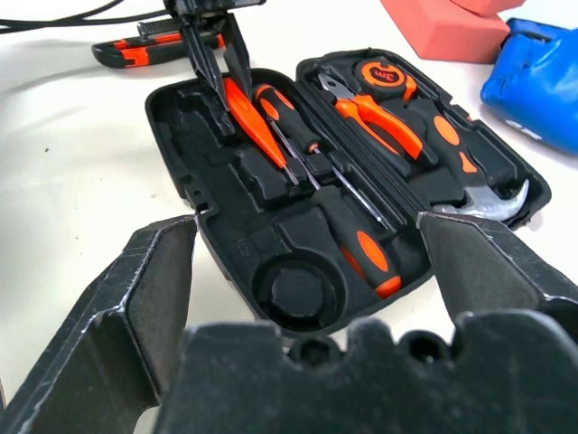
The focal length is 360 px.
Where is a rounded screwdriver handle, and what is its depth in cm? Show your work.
Position in the image: (359, 243)
Endpoints: (318, 189), (395, 291)
Apparent span = sqrt((395 - 318)**2 + (291 - 189)**2) = 128 px
Physical span ~ 9.0 cm
Distance from the camera = focal length * physical span / apparent span = 360 * 9.0 / 128 = 25.3 cm
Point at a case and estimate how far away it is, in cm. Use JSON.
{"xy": [269, 239], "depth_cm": 24.3}
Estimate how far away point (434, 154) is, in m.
0.30
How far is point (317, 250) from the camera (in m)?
0.24
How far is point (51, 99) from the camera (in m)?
0.31
